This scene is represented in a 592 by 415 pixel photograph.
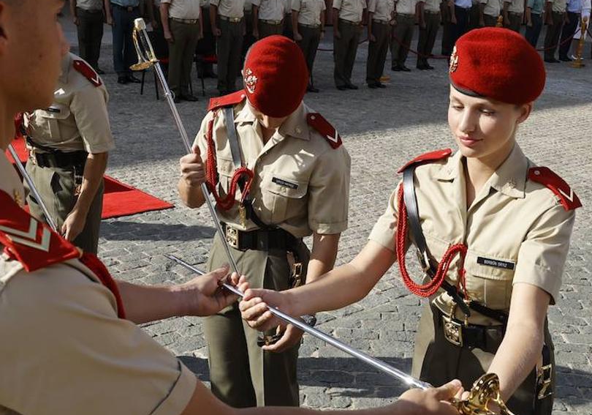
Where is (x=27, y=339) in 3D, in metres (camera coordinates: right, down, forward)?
(-0.41, 0.20, 1.08)

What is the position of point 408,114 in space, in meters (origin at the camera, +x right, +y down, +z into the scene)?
(1.89, -1.56, 12.25)

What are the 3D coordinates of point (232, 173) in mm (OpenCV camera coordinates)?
(-290, -153, 3266)

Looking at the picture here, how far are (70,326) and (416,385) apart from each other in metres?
1.01

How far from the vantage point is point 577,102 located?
14.6 m

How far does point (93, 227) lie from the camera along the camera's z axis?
430 centimetres

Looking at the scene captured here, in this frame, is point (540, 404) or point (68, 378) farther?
point (540, 404)

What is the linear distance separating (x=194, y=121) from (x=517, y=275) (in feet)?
29.1

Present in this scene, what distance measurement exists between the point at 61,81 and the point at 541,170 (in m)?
2.53

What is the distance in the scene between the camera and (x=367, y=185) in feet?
26.3

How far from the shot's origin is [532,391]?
2.49 m

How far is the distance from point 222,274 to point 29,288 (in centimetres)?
137

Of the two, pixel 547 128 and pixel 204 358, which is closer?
pixel 204 358

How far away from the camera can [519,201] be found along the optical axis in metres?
2.46

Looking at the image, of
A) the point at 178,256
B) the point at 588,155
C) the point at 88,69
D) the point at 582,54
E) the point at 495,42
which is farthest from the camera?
the point at 582,54

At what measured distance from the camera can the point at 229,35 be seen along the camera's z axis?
13.1m

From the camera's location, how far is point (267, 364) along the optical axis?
3.12m

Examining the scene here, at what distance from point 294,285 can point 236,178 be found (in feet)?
1.76

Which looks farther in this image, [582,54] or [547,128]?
[582,54]

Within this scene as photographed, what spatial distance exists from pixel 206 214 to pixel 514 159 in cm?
464

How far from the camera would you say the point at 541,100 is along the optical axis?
47.5 feet

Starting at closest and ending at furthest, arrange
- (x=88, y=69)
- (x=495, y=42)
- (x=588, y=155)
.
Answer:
(x=495, y=42)
(x=88, y=69)
(x=588, y=155)

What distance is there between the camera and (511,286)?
2421 mm
